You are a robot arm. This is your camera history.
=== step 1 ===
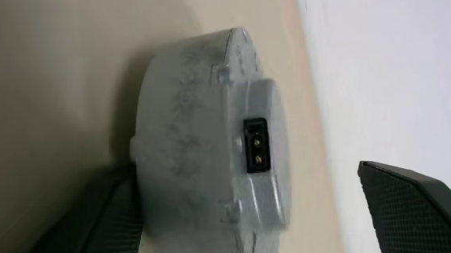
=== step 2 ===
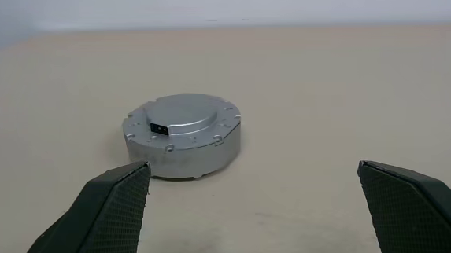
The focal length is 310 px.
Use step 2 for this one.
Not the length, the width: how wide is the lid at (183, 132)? 85mm
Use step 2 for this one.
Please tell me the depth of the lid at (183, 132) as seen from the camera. 217mm
